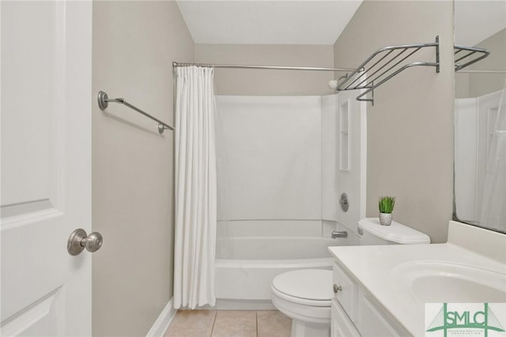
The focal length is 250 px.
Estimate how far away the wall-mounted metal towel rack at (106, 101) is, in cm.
101.0
